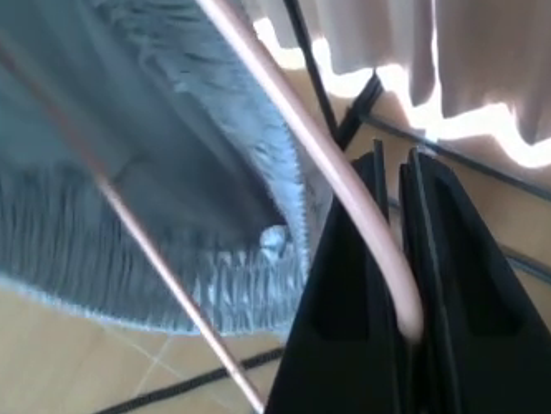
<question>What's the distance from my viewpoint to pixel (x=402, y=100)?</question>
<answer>Depth: 1160 mm.</answer>
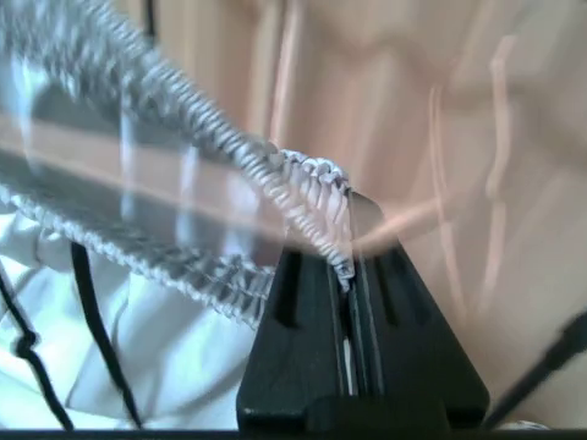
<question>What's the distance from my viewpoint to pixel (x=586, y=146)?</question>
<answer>Depth: 525 mm.</answer>
